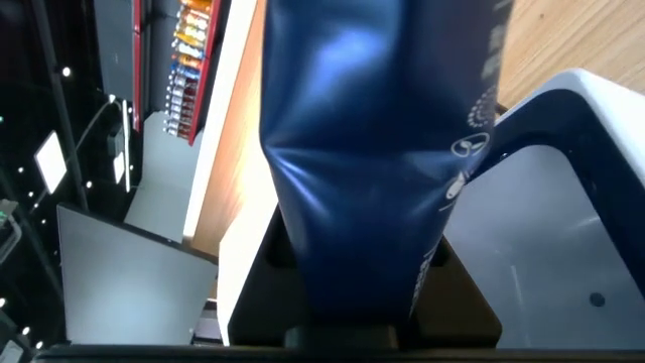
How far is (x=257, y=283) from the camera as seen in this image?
76mm

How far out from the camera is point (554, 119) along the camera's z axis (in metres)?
0.10

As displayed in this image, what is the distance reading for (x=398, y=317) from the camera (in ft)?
0.22

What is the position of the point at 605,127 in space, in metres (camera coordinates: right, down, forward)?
(0.072, -0.014, 0.084)

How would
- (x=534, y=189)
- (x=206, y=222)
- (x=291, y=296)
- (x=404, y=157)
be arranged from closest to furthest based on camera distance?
(x=404, y=157) < (x=291, y=296) < (x=534, y=189) < (x=206, y=222)

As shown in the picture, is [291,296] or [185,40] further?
[185,40]

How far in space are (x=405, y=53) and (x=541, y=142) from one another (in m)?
0.08

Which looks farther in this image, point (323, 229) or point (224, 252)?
point (224, 252)

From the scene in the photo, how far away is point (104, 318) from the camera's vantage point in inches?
27.55

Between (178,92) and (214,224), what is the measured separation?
1.90 m

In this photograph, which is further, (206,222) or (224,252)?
(206,222)

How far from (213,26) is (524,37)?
77.65 inches

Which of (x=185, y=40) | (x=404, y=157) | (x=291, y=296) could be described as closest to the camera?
(x=404, y=157)

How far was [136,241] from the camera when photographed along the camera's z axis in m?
0.56

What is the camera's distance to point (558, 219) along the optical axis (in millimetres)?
93

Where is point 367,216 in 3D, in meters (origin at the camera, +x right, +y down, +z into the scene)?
(0.007, 0.006, 0.054)

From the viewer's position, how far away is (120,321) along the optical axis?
2.319ft

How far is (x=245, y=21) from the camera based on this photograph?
289mm

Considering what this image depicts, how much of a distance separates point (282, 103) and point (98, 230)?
628mm

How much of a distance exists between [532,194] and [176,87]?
238.2 cm

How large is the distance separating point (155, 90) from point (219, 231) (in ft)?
6.53

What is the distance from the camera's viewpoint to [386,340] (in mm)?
63

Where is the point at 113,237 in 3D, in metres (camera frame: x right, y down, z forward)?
(-0.354, 0.093, 0.559)
